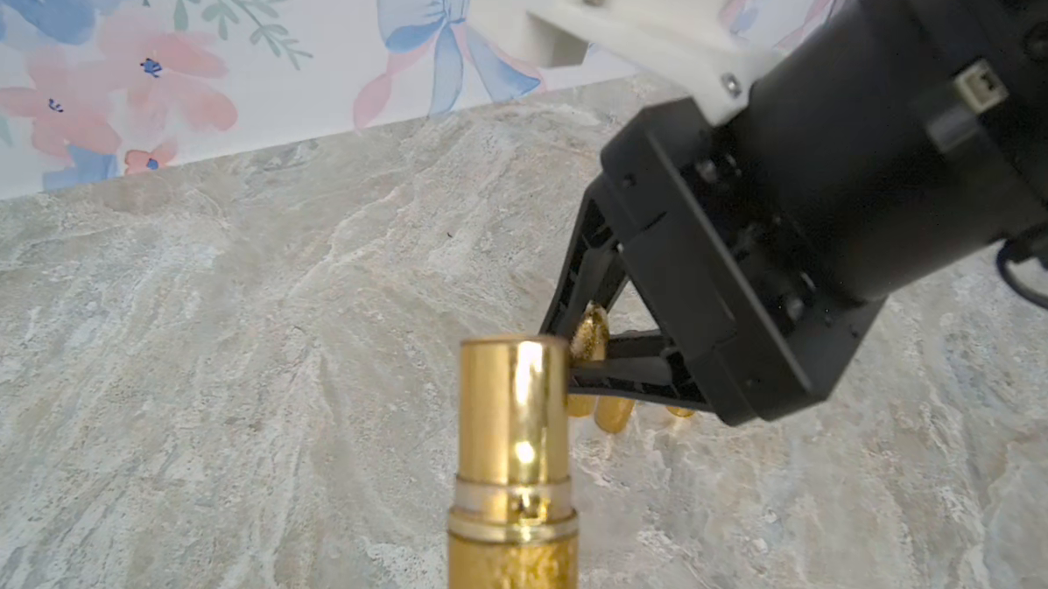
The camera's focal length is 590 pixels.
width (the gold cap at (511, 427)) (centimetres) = 1.5
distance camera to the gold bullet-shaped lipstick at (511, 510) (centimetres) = 7.8
